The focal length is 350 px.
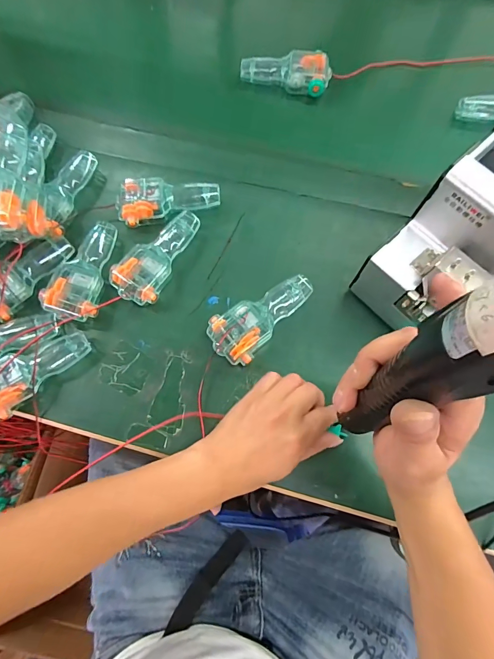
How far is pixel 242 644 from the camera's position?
34.7 cm

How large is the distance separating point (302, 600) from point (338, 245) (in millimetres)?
446

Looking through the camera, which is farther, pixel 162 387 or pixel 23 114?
pixel 23 114

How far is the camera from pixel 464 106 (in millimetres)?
503

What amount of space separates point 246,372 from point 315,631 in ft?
1.105

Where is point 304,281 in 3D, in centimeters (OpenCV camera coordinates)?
(6.3, -5.3, 39.6)

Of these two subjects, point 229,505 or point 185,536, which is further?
point 229,505

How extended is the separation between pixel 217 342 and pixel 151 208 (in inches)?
7.46

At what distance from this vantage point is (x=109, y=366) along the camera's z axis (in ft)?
1.245

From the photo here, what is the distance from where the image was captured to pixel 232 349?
37.2 cm

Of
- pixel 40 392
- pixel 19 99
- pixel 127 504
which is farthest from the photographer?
pixel 19 99

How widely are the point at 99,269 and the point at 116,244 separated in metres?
0.044

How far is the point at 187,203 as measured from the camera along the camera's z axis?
430 millimetres

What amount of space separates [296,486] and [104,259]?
331 mm

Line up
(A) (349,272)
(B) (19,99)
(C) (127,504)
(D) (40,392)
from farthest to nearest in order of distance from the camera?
1. (B) (19,99)
2. (A) (349,272)
3. (D) (40,392)
4. (C) (127,504)

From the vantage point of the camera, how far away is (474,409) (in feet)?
0.668

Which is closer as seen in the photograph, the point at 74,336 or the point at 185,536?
the point at 74,336

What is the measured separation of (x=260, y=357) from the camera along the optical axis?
384 mm

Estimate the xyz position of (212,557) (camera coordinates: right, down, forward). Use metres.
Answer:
(-0.047, 0.306, 0.453)

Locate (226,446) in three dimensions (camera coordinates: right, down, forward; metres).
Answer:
(-0.019, 0.105, 0.308)

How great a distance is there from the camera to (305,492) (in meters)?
0.342

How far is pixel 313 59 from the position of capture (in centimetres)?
52.5

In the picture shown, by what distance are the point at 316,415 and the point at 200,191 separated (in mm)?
298
